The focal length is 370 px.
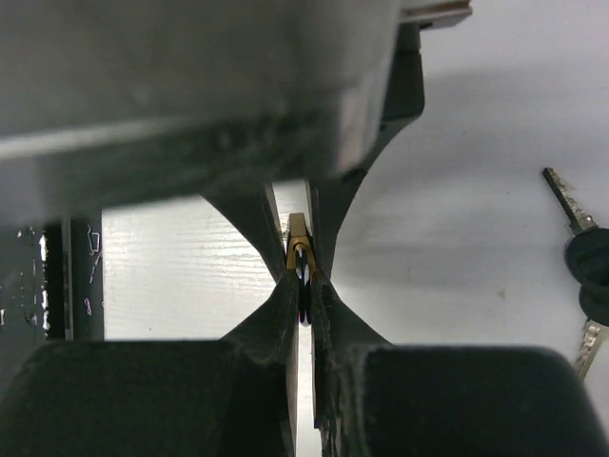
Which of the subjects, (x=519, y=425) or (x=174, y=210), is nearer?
(x=519, y=425)

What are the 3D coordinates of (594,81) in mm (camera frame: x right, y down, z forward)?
(134, -71, 172)

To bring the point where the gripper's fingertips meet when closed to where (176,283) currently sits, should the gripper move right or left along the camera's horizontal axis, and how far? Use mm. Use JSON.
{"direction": "left", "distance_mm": 80}

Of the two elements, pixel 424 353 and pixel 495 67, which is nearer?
pixel 424 353

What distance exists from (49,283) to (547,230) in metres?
0.30

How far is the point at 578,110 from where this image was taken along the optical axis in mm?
174

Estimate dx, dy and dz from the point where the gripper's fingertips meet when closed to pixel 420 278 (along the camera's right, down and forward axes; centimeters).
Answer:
(5.9, 0.5, 4.5)

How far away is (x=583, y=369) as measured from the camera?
0.18 meters

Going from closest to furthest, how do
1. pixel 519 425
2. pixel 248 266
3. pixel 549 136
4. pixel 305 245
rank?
pixel 519 425 → pixel 305 245 → pixel 549 136 → pixel 248 266

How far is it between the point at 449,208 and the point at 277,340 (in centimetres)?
13.9

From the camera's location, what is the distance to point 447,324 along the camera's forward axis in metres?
0.19

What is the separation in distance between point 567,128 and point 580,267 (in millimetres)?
66

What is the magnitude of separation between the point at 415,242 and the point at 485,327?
5.5 cm

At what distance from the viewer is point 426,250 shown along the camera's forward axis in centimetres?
19.2

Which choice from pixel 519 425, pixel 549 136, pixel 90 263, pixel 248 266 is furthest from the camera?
pixel 90 263

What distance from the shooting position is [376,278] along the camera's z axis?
199mm

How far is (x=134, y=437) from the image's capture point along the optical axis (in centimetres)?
3.0

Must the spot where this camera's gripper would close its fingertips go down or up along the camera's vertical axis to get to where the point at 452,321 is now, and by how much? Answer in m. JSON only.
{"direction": "down", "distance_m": 0.027}

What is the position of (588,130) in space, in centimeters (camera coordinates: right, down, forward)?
(13.2, -4.8, 17.3)

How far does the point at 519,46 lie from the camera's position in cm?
17.8

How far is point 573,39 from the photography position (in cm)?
17.3

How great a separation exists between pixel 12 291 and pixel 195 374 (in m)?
0.30

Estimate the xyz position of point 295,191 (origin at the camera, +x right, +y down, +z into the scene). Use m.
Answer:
(-0.007, -0.023, 0.207)

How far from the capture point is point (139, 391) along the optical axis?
0.03 meters

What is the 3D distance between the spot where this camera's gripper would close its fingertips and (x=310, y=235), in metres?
0.02

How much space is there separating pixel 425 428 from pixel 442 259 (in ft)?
0.56
